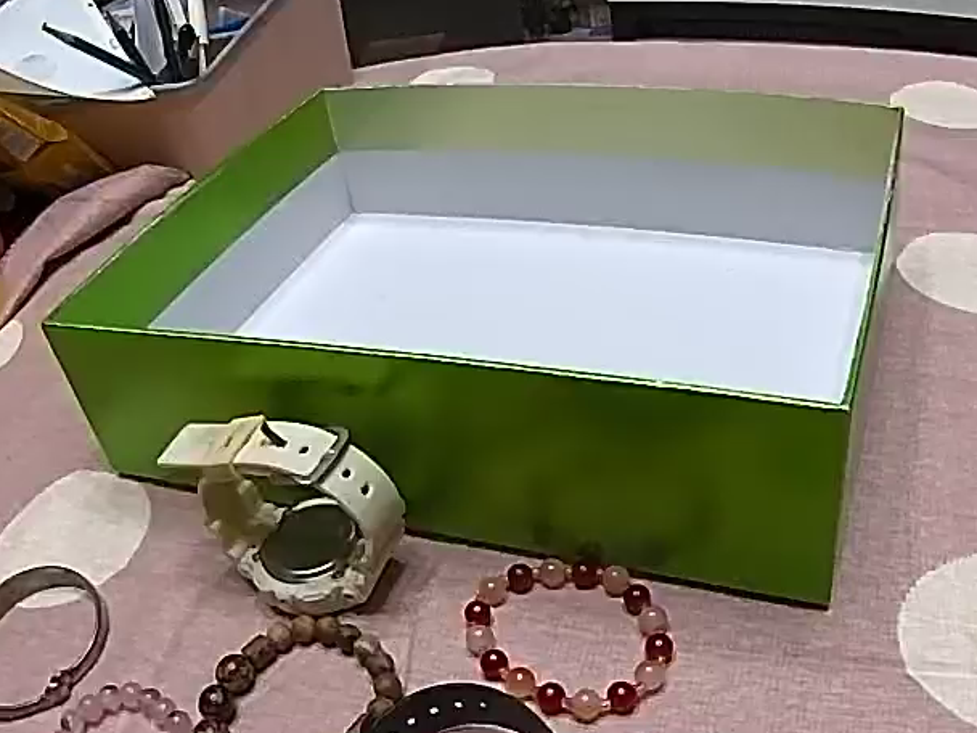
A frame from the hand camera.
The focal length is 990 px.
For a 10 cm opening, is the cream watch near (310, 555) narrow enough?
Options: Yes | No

Yes

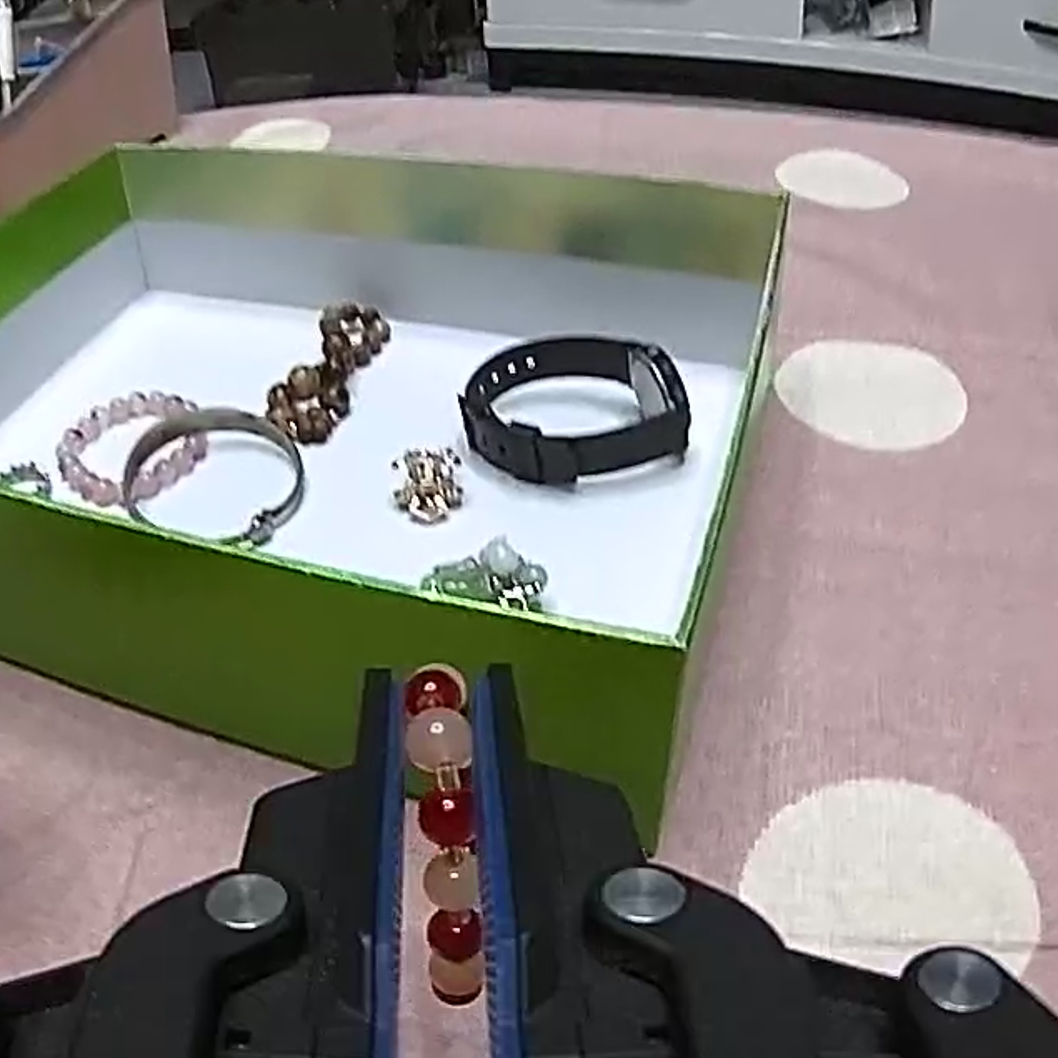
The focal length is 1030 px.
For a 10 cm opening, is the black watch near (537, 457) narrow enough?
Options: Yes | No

Yes

